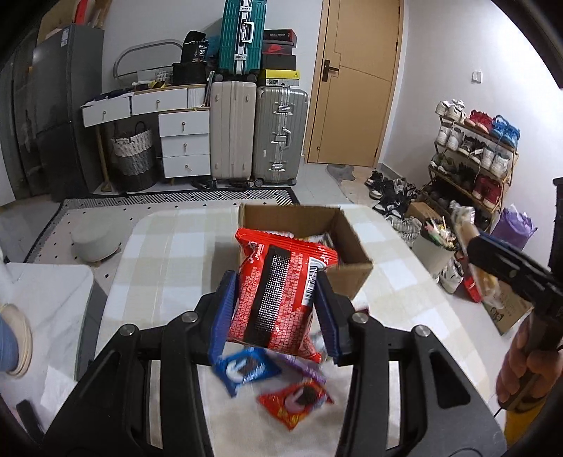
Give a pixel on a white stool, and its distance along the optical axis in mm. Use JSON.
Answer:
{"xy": [94, 242], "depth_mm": 748}

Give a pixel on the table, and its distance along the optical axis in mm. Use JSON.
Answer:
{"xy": [158, 246], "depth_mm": 426}

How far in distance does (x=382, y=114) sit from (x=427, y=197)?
112.1 cm

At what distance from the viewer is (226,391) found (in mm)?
220

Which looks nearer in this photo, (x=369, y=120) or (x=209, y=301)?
(x=209, y=301)

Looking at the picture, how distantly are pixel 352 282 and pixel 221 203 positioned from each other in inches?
46.81

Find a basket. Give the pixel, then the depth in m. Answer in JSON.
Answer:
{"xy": [135, 158], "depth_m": 1.274}

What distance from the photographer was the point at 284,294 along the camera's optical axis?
0.340 ft

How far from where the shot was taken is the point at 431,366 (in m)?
0.044

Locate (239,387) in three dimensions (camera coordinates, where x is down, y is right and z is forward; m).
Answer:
(0.215, -0.046, 0.213)

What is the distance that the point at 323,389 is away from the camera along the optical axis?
21.4 cm

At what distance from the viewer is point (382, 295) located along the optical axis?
14.85 inches

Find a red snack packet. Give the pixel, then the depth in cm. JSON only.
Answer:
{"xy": [277, 291], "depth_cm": 10.5}

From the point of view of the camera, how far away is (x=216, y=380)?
231 millimetres

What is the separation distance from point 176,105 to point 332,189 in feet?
4.388

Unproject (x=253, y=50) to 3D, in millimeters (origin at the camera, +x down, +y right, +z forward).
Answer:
(-1102, -143, 1079)

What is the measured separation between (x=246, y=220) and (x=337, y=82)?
6.379ft

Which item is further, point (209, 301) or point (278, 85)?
point (278, 85)

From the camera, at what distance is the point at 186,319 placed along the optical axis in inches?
2.71

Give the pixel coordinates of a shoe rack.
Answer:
(472, 158)

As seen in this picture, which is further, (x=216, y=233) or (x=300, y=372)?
(x=216, y=233)

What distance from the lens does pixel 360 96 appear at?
5.967 feet

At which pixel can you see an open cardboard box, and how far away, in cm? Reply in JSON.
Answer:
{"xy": [352, 277], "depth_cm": 30.5}
